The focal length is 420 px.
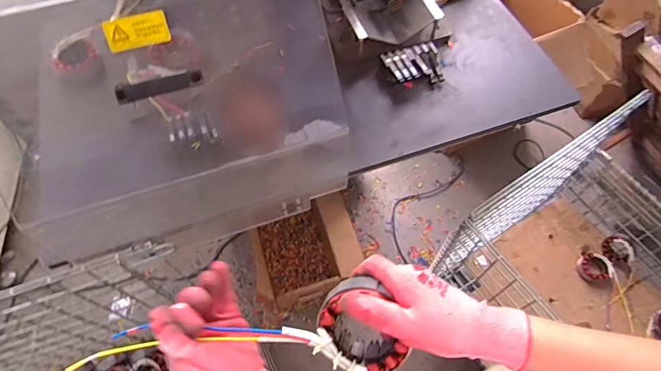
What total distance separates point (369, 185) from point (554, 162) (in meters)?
0.712

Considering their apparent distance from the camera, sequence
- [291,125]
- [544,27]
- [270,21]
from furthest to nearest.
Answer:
[544,27] → [291,125] → [270,21]

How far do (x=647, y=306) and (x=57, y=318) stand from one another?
1489 millimetres

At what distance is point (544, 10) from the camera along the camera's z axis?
140.0cm

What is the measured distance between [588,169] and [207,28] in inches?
46.55

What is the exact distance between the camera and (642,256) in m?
1.238

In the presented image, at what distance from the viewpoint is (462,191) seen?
1574 mm

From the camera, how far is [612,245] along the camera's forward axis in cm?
127.6

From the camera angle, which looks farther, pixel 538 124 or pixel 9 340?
pixel 538 124

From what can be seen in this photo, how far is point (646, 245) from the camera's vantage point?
3.993 ft

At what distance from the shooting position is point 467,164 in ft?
5.225

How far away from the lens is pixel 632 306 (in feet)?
4.101

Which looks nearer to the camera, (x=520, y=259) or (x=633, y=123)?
(x=520, y=259)

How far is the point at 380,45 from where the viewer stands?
0.821 metres

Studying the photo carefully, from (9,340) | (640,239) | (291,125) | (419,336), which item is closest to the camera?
(419,336)

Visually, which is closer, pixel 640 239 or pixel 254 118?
pixel 254 118

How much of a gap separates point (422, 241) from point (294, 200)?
2.772 ft

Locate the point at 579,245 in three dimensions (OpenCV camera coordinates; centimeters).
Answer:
(76.9, 18.6, 130.9)

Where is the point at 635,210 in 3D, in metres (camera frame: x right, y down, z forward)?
(0.868, 0.070, 1.211)

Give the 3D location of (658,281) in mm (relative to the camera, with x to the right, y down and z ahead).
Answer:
(944, 278, 1224)

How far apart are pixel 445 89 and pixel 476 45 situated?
140 millimetres

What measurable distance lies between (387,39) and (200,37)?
0.362m

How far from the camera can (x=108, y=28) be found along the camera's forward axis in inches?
19.88
